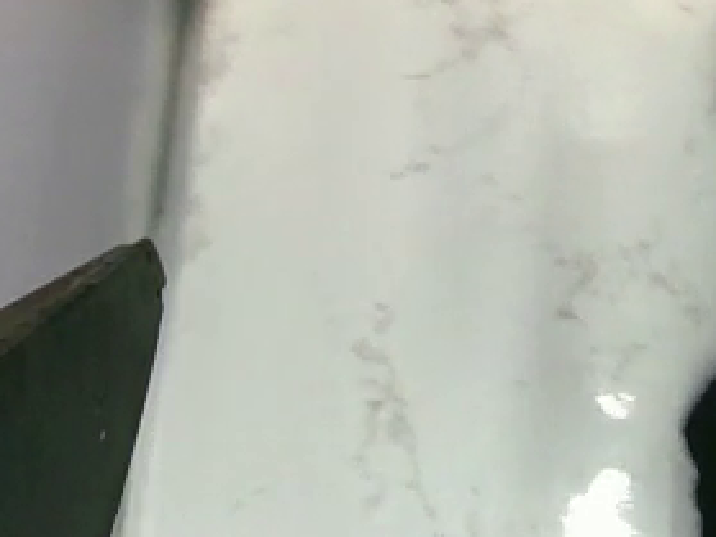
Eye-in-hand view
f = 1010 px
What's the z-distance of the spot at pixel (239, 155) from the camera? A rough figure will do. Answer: 422 mm
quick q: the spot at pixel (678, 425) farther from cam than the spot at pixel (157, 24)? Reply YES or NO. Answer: NO
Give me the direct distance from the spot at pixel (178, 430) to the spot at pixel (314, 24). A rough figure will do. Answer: 172 mm
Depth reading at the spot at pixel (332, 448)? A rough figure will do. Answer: 390 mm
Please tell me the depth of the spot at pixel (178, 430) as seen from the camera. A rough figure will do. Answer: 413 mm
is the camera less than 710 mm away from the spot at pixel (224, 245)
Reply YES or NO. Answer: YES
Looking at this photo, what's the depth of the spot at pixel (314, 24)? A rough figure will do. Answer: 419 mm
